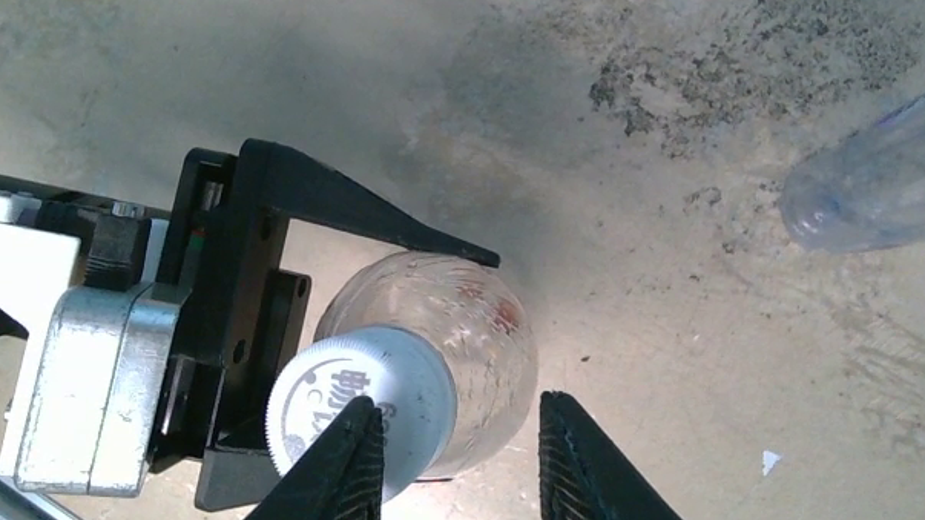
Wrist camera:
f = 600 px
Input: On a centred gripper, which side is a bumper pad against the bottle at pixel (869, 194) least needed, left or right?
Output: Left.
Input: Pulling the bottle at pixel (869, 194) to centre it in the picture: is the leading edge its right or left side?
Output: Left.
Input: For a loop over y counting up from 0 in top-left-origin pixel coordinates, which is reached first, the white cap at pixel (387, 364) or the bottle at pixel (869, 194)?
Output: The bottle.
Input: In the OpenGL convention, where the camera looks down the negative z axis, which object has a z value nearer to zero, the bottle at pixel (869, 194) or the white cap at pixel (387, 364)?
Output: The white cap.
